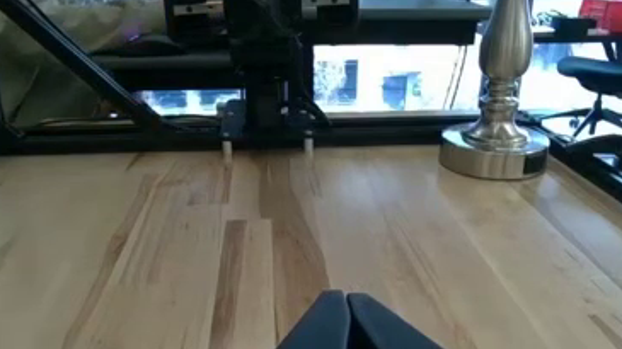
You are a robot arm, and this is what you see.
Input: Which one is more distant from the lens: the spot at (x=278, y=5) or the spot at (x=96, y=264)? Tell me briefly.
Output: The spot at (x=278, y=5) is farther.
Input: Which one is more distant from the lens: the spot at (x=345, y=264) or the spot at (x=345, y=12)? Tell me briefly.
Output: The spot at (x=345, y=12) is farther.
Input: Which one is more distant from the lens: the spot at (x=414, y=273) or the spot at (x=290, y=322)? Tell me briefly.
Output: The spot at (x=414, y=273) is farther.
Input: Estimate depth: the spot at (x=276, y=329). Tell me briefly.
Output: The depth is 36.8 cm.
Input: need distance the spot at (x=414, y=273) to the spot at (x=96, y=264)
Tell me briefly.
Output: Estimated: 26.1 cm.
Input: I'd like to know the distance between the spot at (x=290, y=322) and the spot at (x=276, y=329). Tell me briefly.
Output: They're about 1.3 cm apart.
